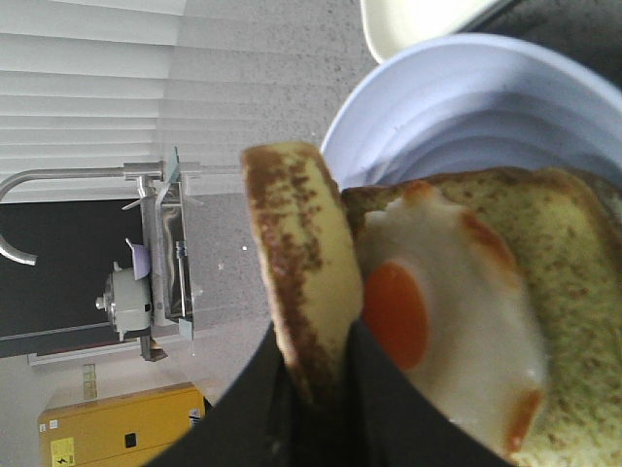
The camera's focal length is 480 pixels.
**Pixel (252, 265): more than 40 cm from the lens or not? Write 1 for yes and 0 for no.**
1

**I want to know how far pixel (144, 194) is from the camera.**
approx. 115.2 cm

**Which of pixel (536, 31) and pixel (155, 156) is at the front, depth-wise?**
pixel (536, 31)

**Estimate depth: pixel (457, 390).**
approx. 14.3 cm

**Tell me the distance from the viewpoint to pixel (270, 62).**
approx. 40.2 cm

**How far from the camera would you say pixel (368, 351) is?**
approx. 9.3 cm

